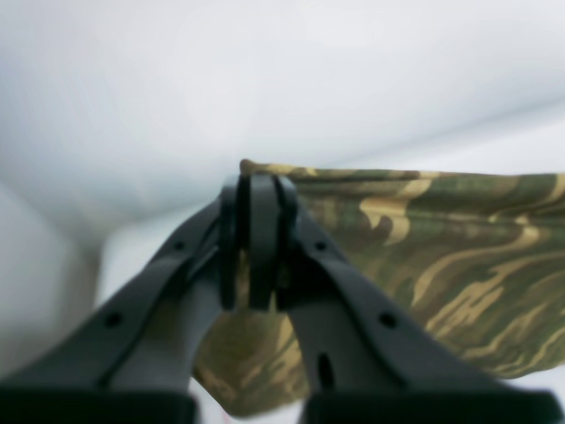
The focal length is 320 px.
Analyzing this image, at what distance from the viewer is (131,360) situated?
55mm

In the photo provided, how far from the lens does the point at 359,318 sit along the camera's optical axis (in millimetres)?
65

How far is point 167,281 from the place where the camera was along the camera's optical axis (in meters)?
0.071

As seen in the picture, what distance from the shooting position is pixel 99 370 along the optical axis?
4.9 centimetres

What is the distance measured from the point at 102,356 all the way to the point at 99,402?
0.68 inches

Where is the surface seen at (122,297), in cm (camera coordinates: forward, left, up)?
(6.5, 3.4, -1.8)

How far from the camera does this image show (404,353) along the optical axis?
0.192 feet

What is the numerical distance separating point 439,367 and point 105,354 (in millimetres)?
58

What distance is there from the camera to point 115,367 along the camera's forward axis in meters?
0.051

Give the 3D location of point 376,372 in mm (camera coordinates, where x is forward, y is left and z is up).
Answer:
(58, -17, -28)

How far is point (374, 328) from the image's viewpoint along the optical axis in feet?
0.205

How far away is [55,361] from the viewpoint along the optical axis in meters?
0.050
